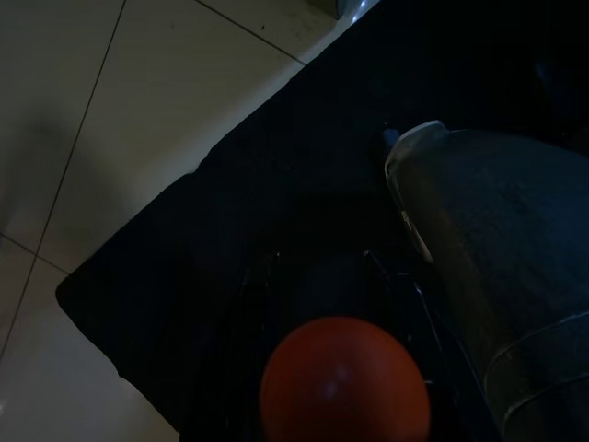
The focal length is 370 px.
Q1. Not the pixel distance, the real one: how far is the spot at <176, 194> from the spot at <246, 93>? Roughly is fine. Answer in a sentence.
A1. I'd say 8 inches.

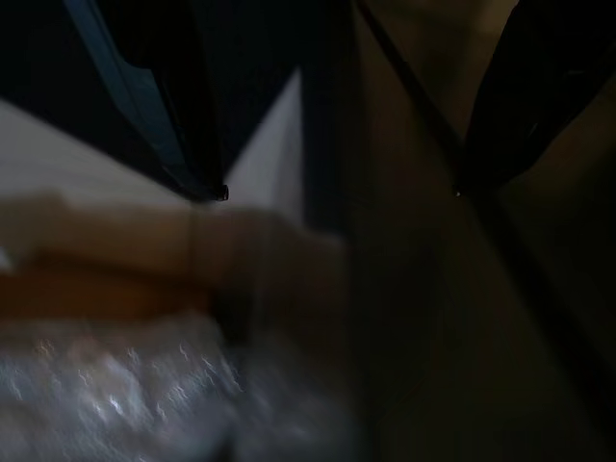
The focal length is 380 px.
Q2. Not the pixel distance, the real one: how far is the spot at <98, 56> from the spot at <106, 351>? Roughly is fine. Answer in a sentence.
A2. I'd say 31 inches.

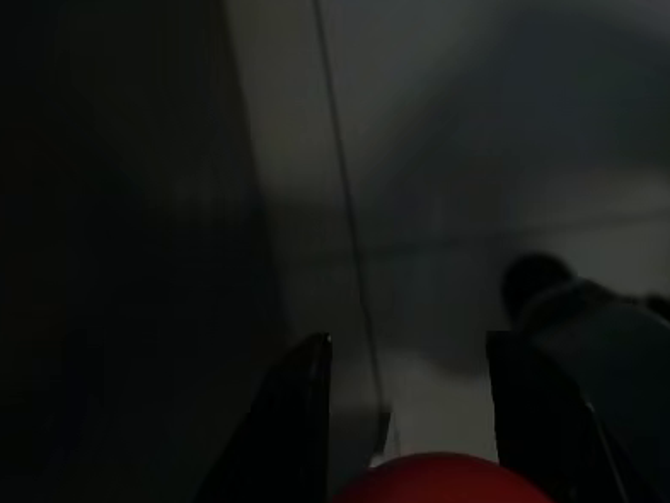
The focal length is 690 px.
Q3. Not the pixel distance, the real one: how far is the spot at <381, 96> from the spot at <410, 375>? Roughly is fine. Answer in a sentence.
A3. I'd say 11 inches.

